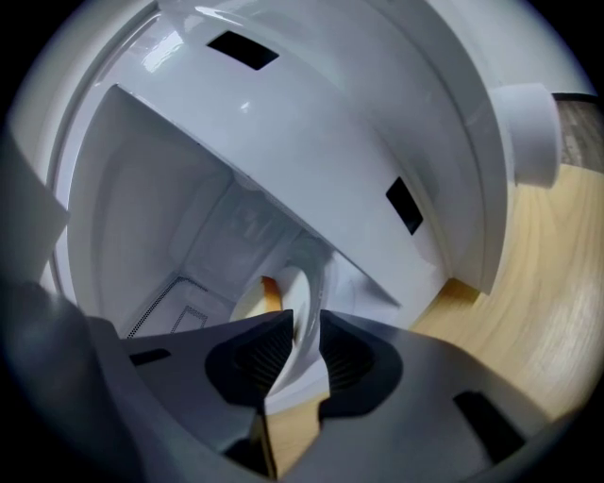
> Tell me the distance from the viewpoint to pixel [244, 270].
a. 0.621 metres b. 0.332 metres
b. 0.332 metres
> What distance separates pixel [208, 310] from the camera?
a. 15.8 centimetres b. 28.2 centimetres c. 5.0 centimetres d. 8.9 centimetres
b. 28.2 centimetres
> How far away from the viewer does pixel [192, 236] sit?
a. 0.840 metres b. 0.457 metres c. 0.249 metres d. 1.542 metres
c. 0.249 metres
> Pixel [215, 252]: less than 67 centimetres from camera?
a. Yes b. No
a. Yes
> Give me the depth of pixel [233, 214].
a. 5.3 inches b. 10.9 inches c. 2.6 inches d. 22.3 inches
b. 10.9 inches
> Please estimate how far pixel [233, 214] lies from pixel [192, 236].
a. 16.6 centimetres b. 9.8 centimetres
b. 9.8 centimetres
